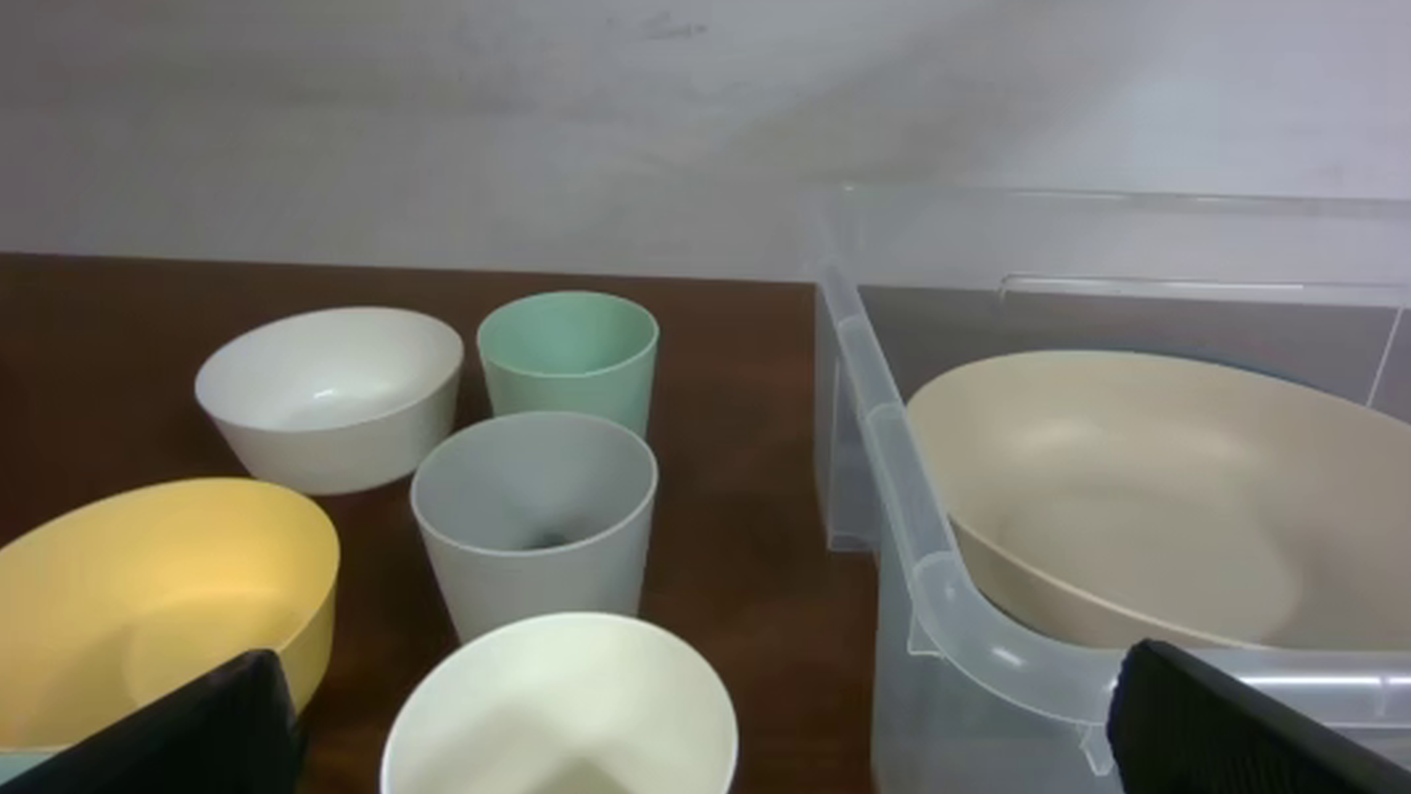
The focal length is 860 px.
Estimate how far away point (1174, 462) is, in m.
0.374
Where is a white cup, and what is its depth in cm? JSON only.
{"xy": [563, 734], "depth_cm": 23.2}
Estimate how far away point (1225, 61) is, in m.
0.552
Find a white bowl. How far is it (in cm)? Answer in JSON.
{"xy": [328, 389], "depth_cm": 45.2}
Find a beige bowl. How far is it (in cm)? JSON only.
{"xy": [1196, 505], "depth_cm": 36.3}
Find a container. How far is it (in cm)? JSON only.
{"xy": [1378, 299], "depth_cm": 39.6}
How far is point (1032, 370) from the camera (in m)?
0.378
